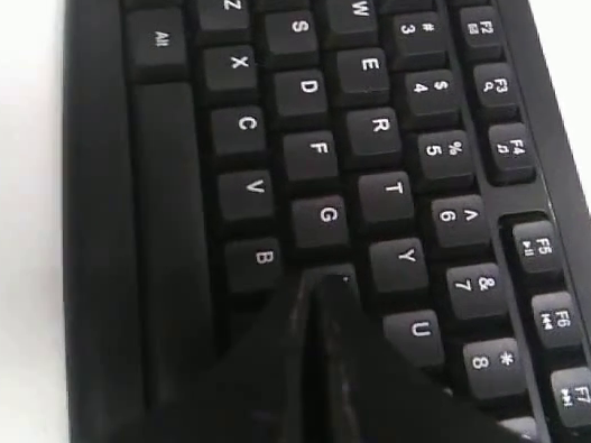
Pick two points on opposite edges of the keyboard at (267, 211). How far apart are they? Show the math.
Physical size ≈ 14.6 cm
Opposite edges: (65, 211), (587, 211)
Apparent size = 587 - 65 = 522 px
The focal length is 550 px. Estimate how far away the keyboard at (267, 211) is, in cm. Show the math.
Distance from the camera = focal length · physical size / apparent size = 550 · 14.6 / 522 = 15.4 cm
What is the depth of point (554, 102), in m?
0.166
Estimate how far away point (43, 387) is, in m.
0.150
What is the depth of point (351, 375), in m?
0.075
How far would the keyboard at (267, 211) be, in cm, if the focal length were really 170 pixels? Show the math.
Distance from the camera = focal length · physical size / apparent size = 170 · 14.6 / 522 = 4.8 cm
